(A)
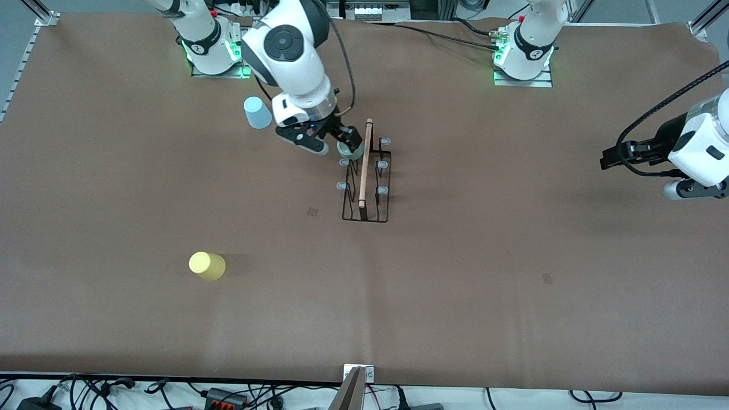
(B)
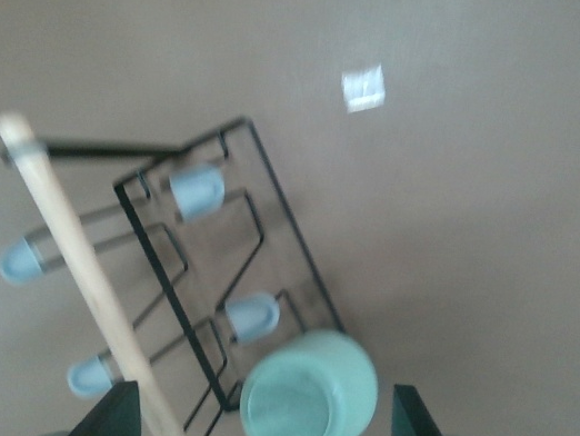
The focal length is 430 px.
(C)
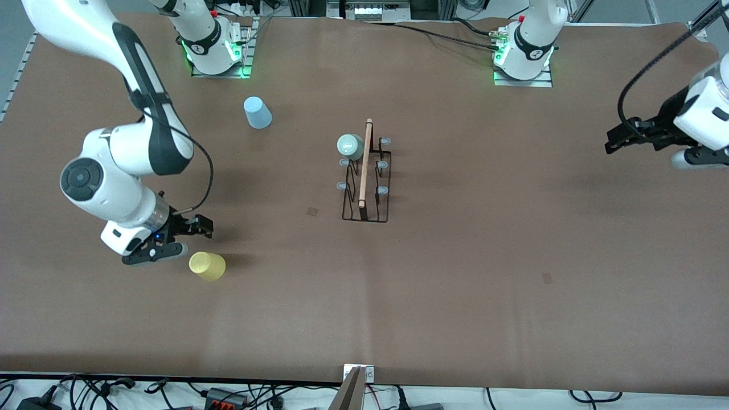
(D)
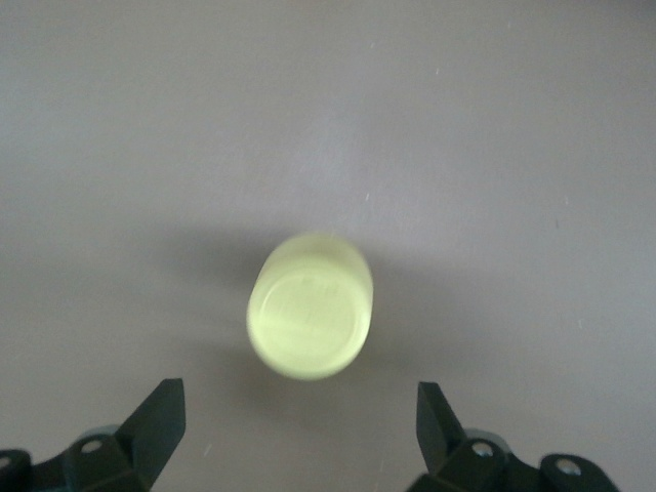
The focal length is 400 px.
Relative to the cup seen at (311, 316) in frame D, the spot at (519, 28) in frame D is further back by 8.0 cm.
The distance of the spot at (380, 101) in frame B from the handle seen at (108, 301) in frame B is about 23.9 cm.
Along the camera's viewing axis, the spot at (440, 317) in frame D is 26.3 cm out.
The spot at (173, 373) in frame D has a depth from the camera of 26.5 cm.
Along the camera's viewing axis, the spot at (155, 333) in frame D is 26.4 cm out.
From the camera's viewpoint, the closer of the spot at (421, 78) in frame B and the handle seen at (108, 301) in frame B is the handle seen at (108, 301) in frame B.
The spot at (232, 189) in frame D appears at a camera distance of 26.0 cm.
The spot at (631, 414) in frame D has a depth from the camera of 26.4 cm.
